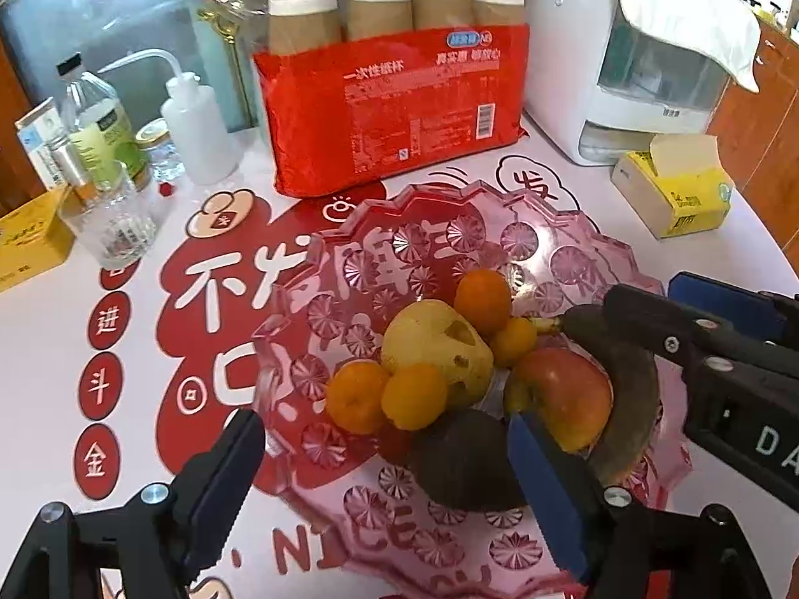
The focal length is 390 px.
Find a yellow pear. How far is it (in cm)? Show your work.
Location: (434, 344)
Opposite edges: (391, 322), (491, 381)
Span in pixels = √((491 - 391)² + (381 - 322)²) = 116 px
Real span ≈ 6.9 cm
Distance from the camera = focal length · real span / span in pixels = 390 · 6.9 / 116 = 23.2 cm
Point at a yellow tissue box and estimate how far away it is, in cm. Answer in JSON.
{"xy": [673, 191], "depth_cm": 31.1}
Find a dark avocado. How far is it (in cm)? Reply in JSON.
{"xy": [465, 459], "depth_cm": 18.3}
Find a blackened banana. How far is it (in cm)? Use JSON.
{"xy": [635, 398], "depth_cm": 19.3}
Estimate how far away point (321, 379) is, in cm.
23.2
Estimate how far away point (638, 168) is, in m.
0.338
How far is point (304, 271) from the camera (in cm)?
24.1
